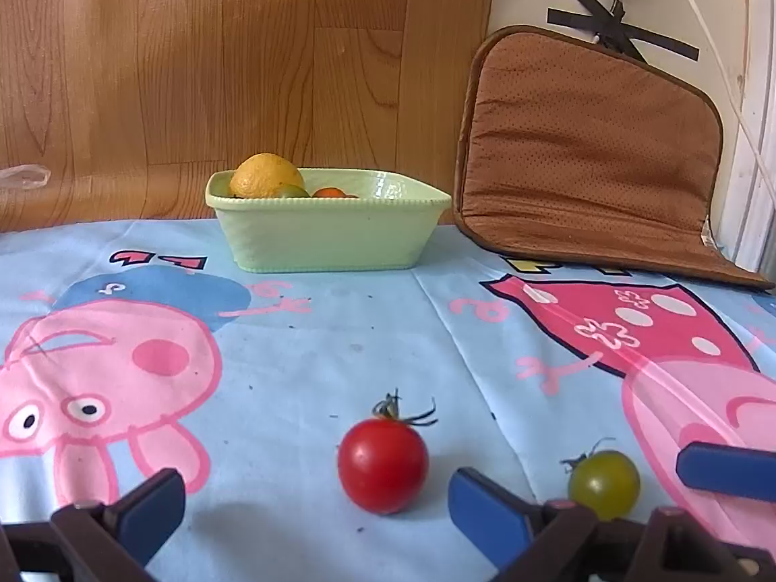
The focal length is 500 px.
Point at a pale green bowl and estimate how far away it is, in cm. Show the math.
Location: (383, 228)
Opposite edges: (219, 222), (438, 217)
Size in the image = √((438 - 219)² + (222 - 217)²) = 219 px
True size ≈ 14.7 cm
Depth = focal length × true size / size in the image = 500 × 14.7 / 219 = 33.6 cm
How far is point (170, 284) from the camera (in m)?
0.313
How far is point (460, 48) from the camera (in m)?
0.429
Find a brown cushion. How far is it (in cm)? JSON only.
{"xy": [589, 155], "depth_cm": 47.2}
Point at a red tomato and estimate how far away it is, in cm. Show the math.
Location: (383, 460)
Opposite edges: (359, 505), (405, 419)
Size in the image = √((405 - 359)² + (505 - 419)²) = 98 px
True size ≈ 3.1 cm
Depth = focal length × true size / size in the image = 500 × 3.1 / 98 = 15.8 cm
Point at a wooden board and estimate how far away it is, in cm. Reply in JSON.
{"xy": [133, 46], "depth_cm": 40.6}
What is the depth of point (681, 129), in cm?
45.2
